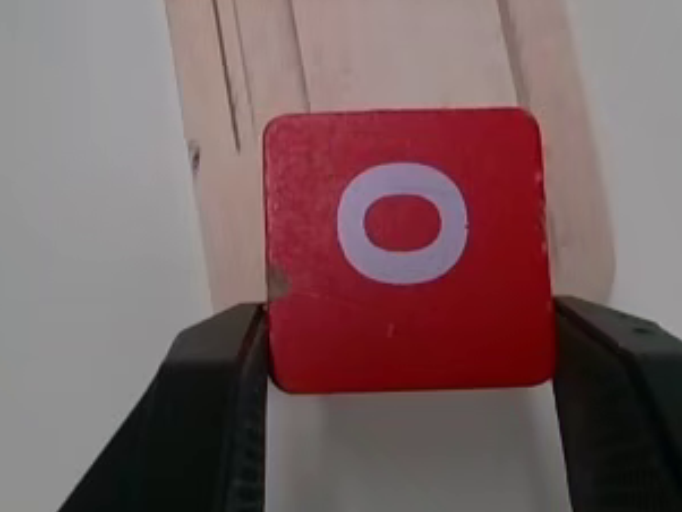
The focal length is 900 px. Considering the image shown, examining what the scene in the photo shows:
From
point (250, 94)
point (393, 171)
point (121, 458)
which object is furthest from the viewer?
point (250, 94)

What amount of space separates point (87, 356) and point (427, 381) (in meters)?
0.069

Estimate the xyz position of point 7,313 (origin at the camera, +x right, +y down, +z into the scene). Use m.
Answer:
(-0.054, 0.009, 0.142)

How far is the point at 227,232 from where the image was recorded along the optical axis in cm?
13.7

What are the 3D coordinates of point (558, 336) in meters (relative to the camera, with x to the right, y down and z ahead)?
(0.023, 0.009, 0.096)

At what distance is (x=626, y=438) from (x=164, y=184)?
90 millimetres

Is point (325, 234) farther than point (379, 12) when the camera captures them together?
No

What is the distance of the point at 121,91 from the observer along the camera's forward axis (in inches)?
5.71

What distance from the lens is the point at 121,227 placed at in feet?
0.471

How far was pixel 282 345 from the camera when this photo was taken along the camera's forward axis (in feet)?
0.308

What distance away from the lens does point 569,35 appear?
139mm

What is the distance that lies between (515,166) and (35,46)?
0.291 ft

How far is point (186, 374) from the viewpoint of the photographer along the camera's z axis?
0.256ft

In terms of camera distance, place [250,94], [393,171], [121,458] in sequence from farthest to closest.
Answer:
[250,94]
[393,171]
[121,458]

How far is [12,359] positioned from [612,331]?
9.7 cm

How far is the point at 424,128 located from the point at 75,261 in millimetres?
71

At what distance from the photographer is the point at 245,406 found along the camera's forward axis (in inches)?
3.07

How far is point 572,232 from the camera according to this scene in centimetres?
13.7

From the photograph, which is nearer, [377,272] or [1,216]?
[377,272]

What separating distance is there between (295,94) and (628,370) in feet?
0.244

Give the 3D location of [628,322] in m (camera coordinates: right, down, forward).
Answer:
(0.029, 0.007, 0.090)

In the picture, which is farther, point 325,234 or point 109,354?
point 109,354

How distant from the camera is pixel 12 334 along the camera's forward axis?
0.142m
